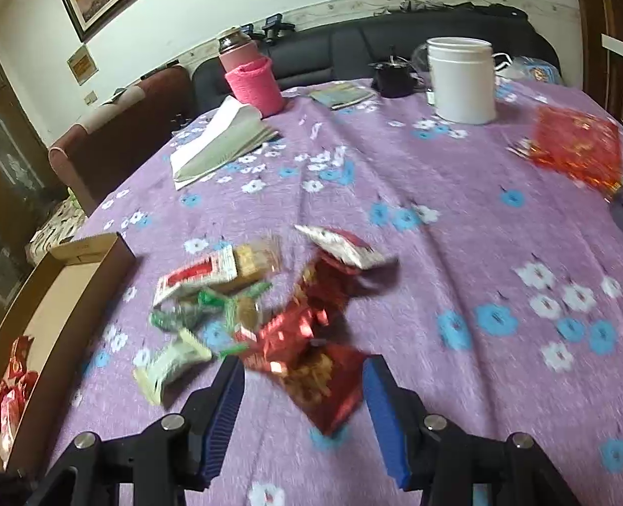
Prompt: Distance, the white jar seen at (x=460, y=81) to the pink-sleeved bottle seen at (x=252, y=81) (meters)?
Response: approx. 0.34 meters

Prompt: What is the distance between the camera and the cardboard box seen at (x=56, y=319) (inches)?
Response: approx. 11 inches

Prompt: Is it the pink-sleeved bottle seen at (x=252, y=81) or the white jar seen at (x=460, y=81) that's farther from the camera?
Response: the pink-sleeved bottle

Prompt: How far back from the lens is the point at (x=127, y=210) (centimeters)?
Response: approx. 41 centimeters

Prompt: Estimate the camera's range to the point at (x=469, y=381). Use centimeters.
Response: approx. 13 centimeters

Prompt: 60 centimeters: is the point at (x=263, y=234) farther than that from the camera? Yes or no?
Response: no

